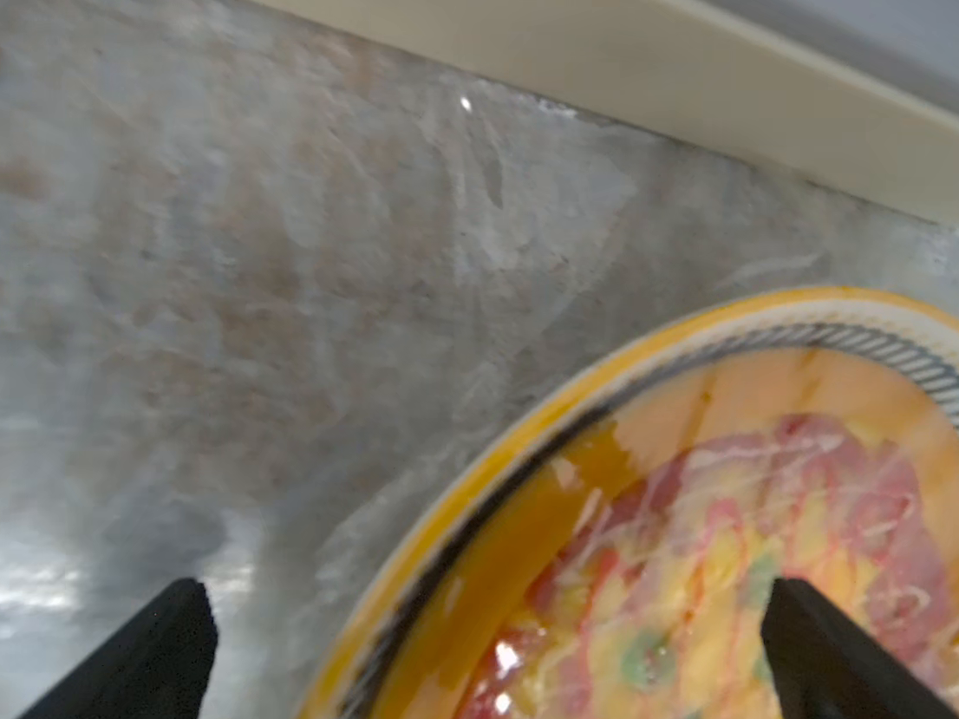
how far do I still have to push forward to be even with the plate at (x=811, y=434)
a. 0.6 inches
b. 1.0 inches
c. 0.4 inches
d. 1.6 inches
d.
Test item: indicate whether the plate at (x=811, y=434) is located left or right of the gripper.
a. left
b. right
b.
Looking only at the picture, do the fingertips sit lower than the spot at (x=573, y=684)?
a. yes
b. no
b.
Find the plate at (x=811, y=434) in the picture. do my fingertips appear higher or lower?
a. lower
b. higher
a.
